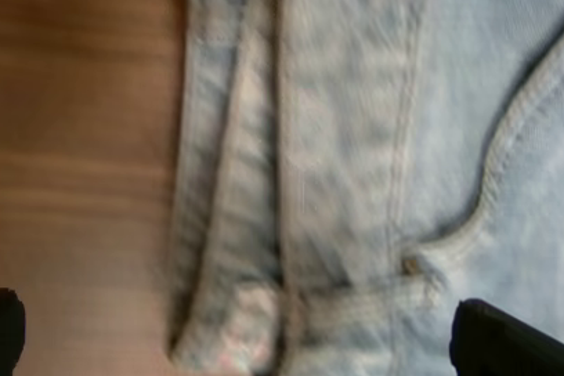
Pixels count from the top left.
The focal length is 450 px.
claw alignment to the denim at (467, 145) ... 8 cm to the right / 1 cm up
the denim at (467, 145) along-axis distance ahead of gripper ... 7 cm
